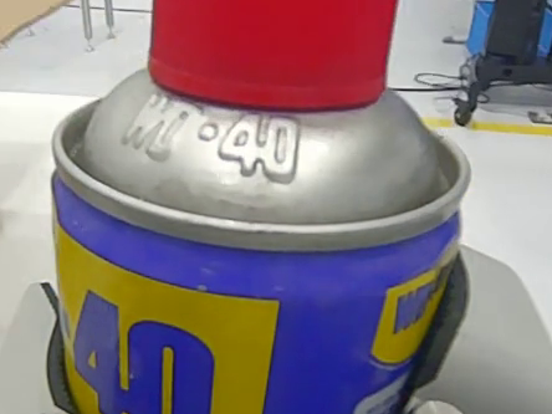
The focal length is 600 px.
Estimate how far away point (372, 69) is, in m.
0.076
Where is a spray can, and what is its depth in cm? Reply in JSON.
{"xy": [257, 219], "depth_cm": 7.3}
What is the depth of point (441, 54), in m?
2.825
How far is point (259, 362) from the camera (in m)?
0.080
